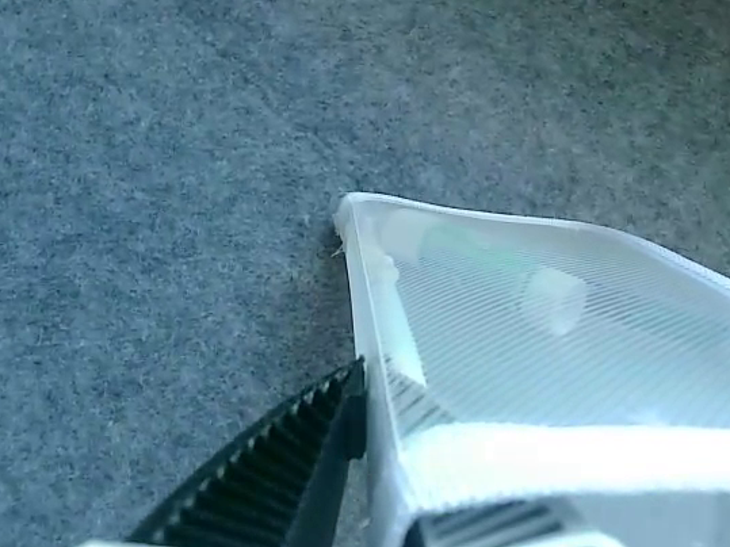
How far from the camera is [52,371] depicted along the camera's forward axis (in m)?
0.252

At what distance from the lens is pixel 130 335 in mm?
260

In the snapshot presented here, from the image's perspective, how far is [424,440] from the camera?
0.102 meters

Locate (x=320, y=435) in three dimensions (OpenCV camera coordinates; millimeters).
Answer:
(-8, 30, 114)

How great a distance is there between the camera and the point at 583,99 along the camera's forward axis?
317mm

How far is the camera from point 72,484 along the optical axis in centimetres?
24.1

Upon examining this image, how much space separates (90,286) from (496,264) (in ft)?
0.565

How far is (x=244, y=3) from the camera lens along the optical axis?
314mm

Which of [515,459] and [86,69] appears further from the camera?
[86,69]

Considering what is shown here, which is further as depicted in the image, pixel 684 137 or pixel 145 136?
pixel 684 137

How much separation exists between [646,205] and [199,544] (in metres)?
0.283

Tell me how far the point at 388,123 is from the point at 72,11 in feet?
0.526

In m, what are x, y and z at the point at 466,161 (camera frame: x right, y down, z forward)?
(0.050, -0.055, 0.300)

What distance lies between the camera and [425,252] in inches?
10.01

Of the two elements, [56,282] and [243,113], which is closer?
[56,282]

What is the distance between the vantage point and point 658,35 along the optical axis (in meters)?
0.334

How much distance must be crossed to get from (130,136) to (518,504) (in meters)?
0.256
